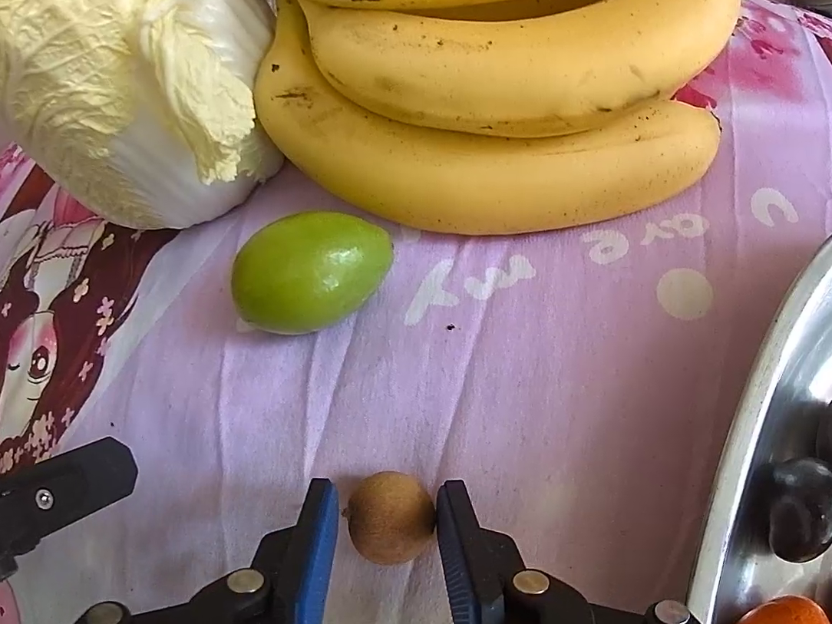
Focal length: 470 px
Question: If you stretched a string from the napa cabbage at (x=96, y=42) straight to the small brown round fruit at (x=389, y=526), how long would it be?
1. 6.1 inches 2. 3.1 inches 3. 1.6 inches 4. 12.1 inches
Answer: 1

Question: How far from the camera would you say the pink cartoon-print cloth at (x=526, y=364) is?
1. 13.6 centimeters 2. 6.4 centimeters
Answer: 1

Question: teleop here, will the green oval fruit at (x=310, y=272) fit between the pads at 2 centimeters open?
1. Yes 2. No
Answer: 2

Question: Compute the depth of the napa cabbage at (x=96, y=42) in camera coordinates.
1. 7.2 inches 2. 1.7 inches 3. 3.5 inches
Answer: 3

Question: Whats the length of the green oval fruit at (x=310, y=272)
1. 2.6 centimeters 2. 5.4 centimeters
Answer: 2

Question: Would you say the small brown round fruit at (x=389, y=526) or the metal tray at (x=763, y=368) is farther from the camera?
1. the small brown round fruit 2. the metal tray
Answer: 1

